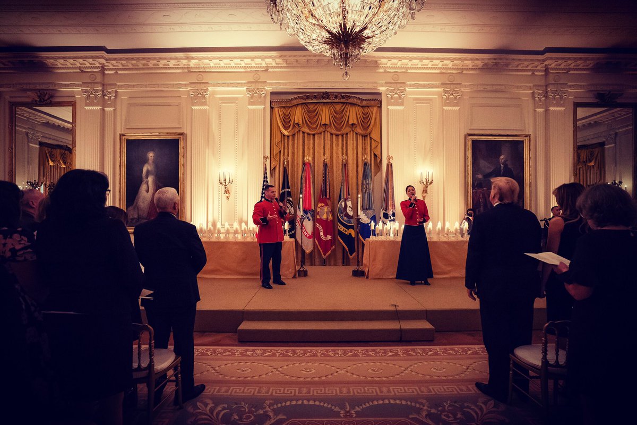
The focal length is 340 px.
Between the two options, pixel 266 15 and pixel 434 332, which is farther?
pixel 266 15

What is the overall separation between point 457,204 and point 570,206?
5.36 metres

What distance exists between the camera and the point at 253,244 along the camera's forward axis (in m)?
6.74

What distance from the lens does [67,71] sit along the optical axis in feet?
26.3

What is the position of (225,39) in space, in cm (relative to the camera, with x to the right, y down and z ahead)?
(-199, -370, 736)

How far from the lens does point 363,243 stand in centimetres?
809

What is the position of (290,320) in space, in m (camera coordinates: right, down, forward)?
(-0.35, 1.36, 4.35)

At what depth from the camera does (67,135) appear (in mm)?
9023

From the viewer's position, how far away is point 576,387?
1.87 meters

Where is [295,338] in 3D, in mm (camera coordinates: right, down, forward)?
(-271, 1472, 4031)

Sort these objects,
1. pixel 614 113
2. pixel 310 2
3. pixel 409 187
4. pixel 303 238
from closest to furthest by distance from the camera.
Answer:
pixel 310 2, pixel 409 187, pixel 303 238, pixel 614 113

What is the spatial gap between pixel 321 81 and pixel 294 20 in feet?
12.7

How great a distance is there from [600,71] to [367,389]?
9.41 meters

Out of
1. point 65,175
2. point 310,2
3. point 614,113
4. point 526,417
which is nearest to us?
point 65,175

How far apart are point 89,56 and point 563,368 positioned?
9.75m

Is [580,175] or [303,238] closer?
[303,238]

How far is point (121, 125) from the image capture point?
320 inches

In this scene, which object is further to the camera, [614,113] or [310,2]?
[614,113]

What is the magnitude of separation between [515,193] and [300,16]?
318 centimetres

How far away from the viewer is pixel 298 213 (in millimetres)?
7719

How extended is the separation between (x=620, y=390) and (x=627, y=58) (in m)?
9.29

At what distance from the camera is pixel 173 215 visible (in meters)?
2.67

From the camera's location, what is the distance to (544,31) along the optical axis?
277 inches
